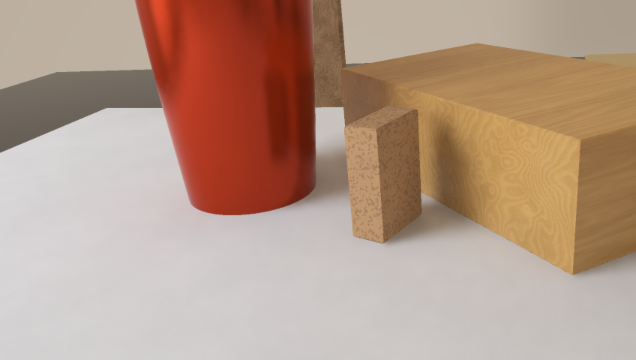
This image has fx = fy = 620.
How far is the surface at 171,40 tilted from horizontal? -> About 87°.
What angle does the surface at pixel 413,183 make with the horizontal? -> About 90°.
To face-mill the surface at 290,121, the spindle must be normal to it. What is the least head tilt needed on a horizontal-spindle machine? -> About 5°.
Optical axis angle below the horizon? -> About 21°.
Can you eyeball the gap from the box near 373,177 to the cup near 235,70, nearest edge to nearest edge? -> About 0.05 meters.
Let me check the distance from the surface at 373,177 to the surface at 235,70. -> About 0.09 meters.
